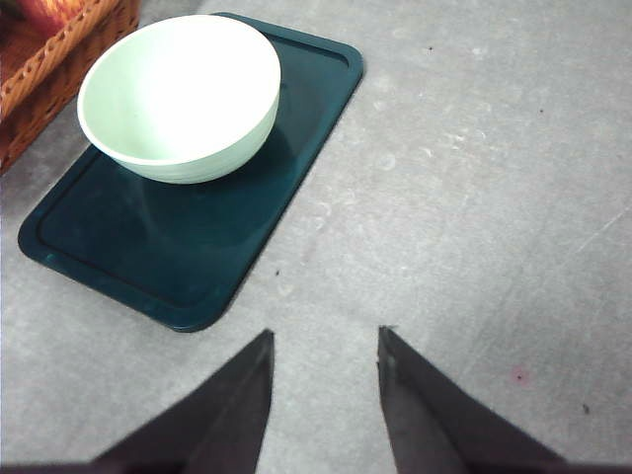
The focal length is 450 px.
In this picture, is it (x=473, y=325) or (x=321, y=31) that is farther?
(x=321, y=31)

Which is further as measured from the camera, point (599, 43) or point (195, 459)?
point (599, 43)

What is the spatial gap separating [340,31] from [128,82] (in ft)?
0.62

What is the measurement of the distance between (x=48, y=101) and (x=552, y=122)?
390 mm

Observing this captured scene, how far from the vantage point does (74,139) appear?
35.8 centimetres

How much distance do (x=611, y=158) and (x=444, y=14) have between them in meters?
0.19

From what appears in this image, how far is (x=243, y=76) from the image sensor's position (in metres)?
0.33

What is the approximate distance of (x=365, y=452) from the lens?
24.3 centimetres

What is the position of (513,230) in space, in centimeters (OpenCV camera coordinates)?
(12.7, -0.4, 30.0)

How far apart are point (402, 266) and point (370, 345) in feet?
0.18

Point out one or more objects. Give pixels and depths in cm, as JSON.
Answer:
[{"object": "tabletop", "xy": [474, 197], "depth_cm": 31.3}]

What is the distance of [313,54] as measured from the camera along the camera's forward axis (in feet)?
1.26

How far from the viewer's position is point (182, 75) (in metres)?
0.34

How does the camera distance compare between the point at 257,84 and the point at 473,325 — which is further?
the point at 257,84

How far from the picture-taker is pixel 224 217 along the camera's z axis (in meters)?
0.31

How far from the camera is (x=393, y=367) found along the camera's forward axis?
10.1 centimetres

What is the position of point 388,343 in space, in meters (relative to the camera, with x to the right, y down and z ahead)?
(0.016, 0.027, 0.113)

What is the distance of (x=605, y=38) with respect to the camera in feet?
1.25
